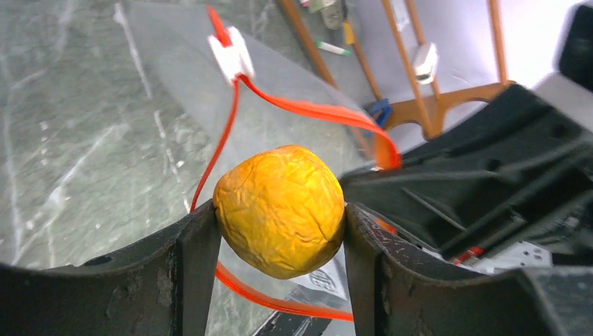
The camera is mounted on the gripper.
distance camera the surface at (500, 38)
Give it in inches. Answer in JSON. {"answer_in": 19.2}
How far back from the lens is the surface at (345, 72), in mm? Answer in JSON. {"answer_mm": 664}
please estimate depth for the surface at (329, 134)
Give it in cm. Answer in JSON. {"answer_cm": 61.1}
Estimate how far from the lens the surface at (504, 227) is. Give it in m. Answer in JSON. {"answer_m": 0.168}
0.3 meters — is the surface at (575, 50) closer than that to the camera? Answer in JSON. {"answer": true}
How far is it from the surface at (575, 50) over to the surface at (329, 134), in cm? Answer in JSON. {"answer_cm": 45.7}
